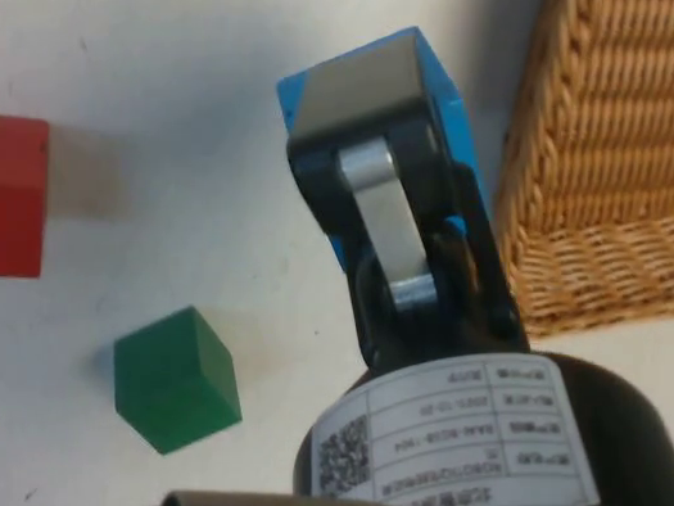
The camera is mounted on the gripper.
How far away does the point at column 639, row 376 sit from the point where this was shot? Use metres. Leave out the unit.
0.564
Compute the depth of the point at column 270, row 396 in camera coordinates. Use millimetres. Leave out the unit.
491
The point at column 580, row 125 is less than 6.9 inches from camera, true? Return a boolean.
False
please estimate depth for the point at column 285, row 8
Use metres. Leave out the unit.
0.330
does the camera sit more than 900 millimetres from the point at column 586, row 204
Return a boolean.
False
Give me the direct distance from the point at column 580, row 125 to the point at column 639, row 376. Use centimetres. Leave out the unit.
25.3
